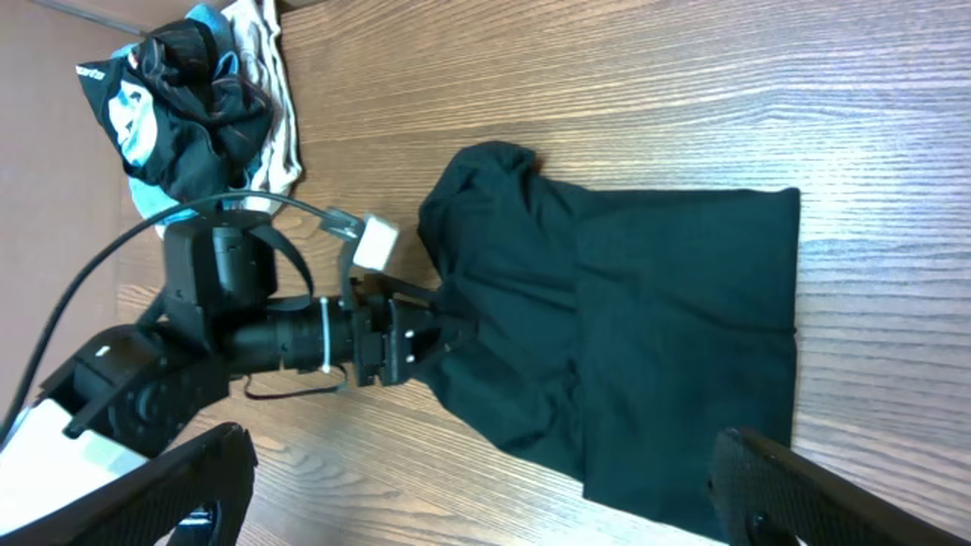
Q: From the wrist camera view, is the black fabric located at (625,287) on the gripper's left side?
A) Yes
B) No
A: B
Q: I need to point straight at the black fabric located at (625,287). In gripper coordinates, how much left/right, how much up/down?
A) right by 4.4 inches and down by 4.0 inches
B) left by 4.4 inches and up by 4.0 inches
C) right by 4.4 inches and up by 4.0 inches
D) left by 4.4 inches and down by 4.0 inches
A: A
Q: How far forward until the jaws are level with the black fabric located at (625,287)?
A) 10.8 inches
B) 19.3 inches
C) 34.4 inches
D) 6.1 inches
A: A
